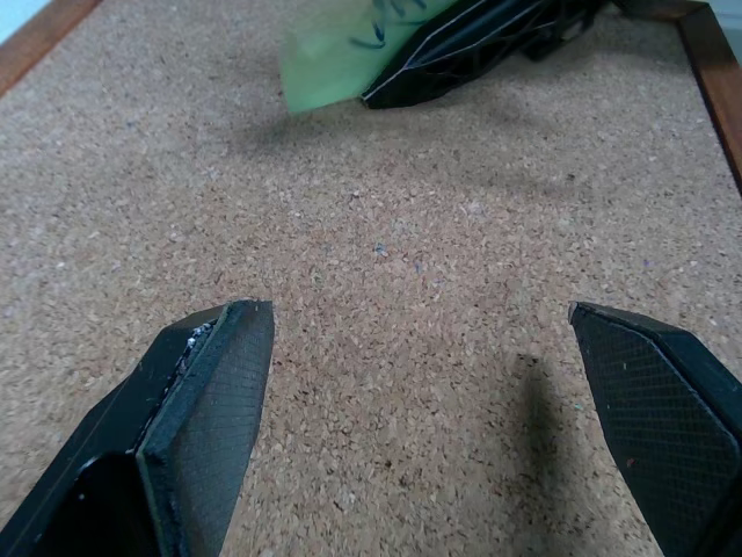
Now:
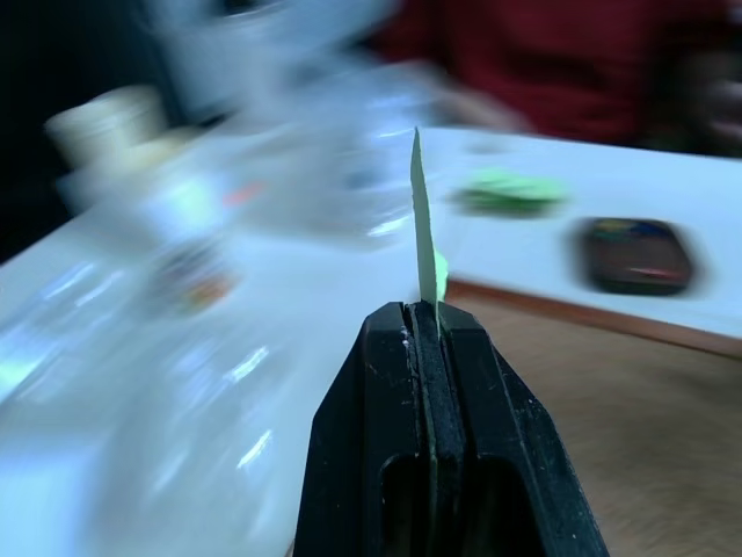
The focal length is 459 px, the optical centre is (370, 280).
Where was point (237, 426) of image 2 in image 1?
out of view
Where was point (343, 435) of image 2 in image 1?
on the gripper
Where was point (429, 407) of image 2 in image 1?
on the gripper
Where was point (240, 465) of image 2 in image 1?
out of view
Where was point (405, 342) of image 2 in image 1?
on the gripper
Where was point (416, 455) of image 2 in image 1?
on the gripper
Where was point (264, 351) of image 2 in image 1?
out of view
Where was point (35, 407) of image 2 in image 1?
out of view
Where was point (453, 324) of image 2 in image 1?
on the gripper
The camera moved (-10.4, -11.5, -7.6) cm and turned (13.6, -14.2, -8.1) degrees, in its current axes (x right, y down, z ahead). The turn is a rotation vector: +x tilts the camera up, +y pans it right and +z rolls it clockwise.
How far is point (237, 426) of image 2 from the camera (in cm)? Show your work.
Match in image 1: out of view, so can't triangulate
Depth: about 27.7 cm
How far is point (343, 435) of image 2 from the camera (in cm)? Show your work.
Match in image 1: it moves with the camera, so can't triangulate
Depth: about 6.2 cm
